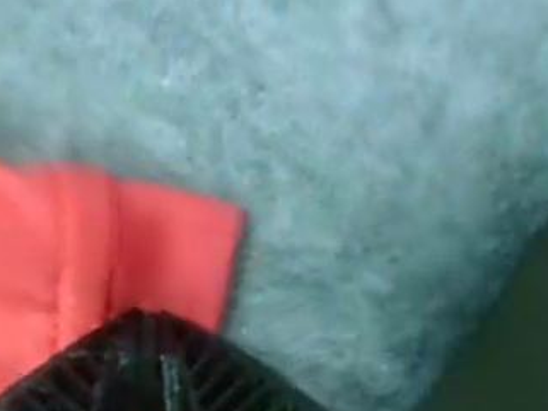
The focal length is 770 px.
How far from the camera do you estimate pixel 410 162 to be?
0.363 feet

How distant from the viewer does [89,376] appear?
11.0 cm

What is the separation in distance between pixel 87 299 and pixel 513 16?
0.229 ft

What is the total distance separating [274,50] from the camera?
10.4 cm

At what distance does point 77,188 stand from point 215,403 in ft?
0.116

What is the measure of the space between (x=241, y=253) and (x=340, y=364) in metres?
0.025

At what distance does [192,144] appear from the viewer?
108 mm

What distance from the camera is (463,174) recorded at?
0.367ft

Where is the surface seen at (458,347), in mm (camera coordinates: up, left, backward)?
(-22, -28, -122)

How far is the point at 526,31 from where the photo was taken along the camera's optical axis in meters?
0.105

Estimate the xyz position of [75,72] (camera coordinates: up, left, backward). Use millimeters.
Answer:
(18, 27, -103)

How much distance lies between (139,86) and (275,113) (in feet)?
0.062

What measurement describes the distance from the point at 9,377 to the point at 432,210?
6.8 cm

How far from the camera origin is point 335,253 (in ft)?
0.378

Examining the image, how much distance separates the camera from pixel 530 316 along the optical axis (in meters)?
0.111

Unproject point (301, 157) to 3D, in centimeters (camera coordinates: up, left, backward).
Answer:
(0.7, -0.4, -11.0)

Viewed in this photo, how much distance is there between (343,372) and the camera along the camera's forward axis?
0.404ft
